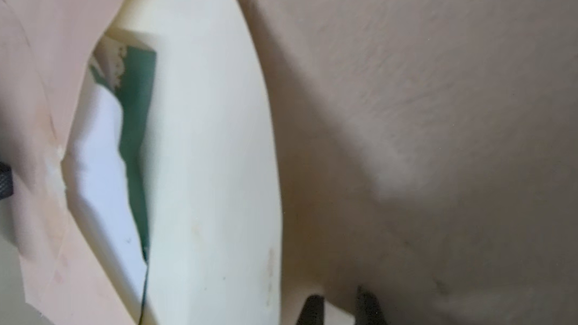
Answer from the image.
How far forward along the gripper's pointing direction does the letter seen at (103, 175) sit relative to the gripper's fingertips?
About 43 millimetres
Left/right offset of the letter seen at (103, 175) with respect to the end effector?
Left: 81 millimetres
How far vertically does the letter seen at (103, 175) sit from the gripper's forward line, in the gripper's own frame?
Up: 13 millimetres
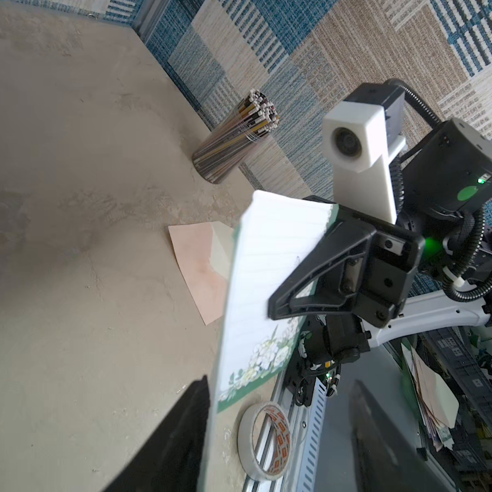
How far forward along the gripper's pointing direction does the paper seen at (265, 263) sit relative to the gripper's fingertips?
About 69 millimetres
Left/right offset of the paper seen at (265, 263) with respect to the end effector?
Left: 5 millimetres
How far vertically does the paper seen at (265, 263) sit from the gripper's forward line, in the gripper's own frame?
Up: 8 millimetres
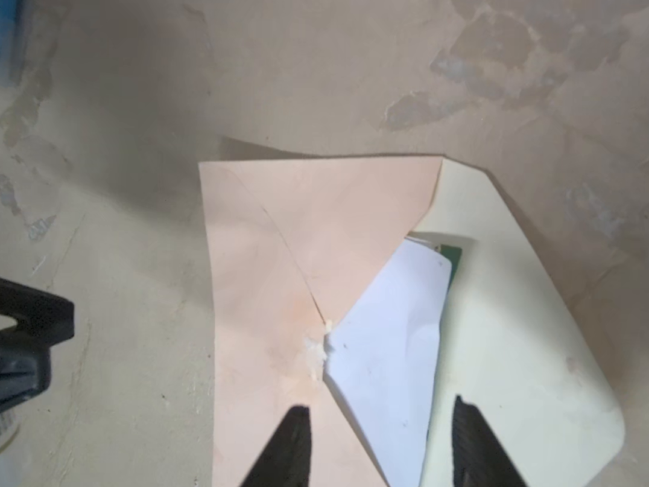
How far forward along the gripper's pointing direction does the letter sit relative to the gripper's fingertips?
About 61 millimetres
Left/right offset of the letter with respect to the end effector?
Right: 3 millimetres
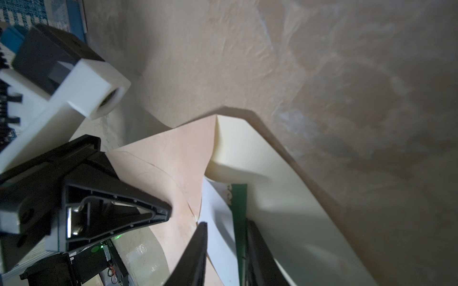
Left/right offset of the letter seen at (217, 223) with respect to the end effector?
Left: 4 millimetres
